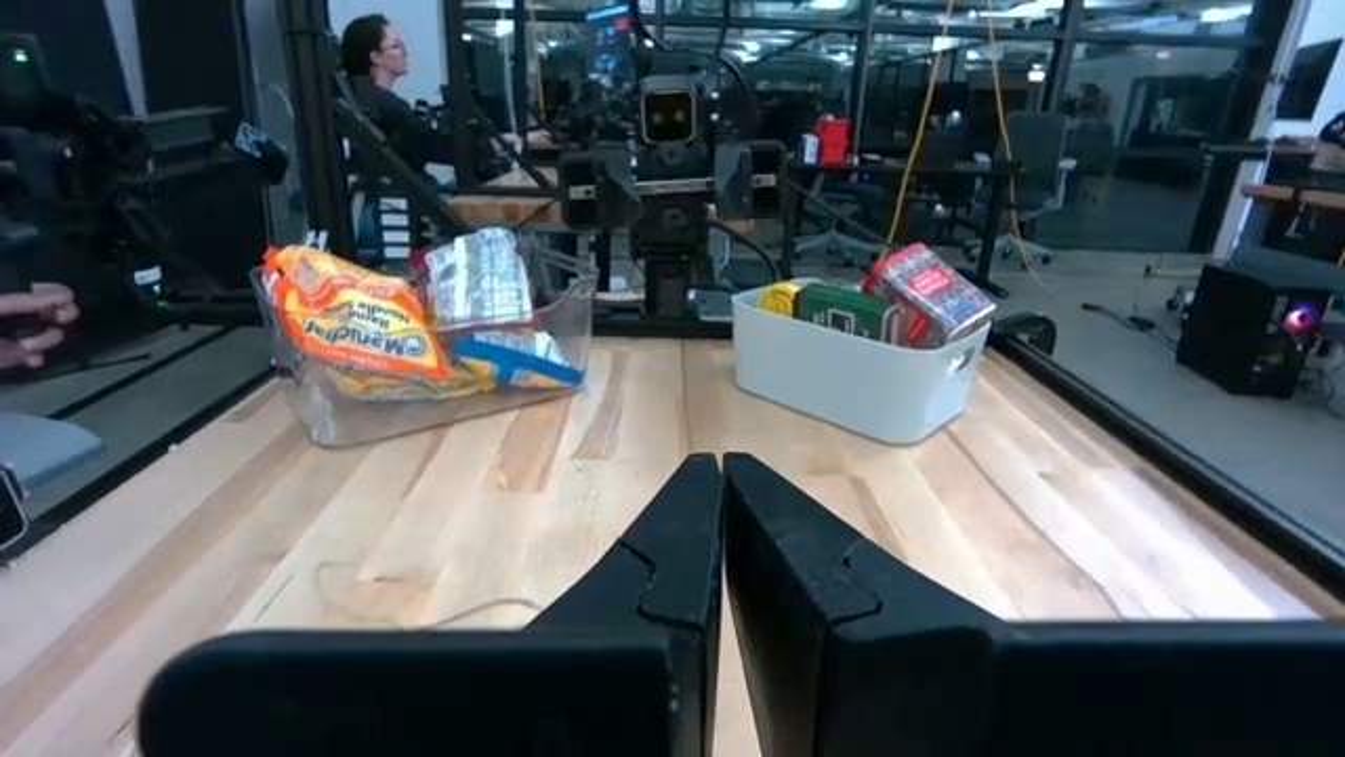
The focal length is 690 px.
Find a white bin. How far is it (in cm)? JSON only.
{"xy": [875, 387], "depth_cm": 52.5}
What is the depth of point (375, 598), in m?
0.359
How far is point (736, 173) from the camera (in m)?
0.554
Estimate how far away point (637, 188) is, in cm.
58.3
